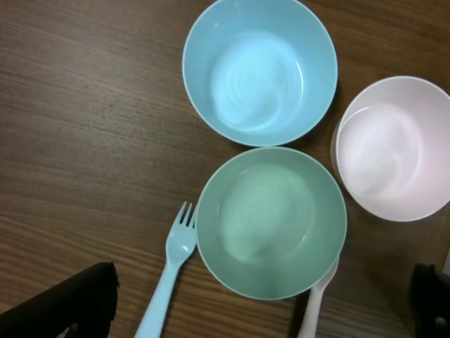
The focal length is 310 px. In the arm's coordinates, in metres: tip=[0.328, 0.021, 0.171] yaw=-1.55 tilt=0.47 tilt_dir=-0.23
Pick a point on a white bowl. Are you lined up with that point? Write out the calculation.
White bowl: at (400, 137)
Where the gripper would land: (239, 206)
Offset right in the picture ≈ 0.156 m
Offset up in the picture ≈ 0.066 m
Picture right, in the arm's axes = (cos(yaw), sin(yaw)) = (cos(-1.55), sin(-1.55)) = (0.021, -1.000)
Picture up, in the arm's axes = (-sin(yaw), cos(yaw)) = (1.000, 0.021)
Move = offset right × picture right + offset up × picture up = 0.156 × (0.021, -1.000) + 0.066 × (1.000, 0.021) = (0.069, -0.155) m
Goal = tip + move = (0.328, 0.021) + (0.069, -0.155) = (0.397, -0.134) m
Distance to move = √(0.069² + (-0.155)²) = 0.170 m
Lined up (within 0.02 m)? 0.170 ≥ 0.02, so no
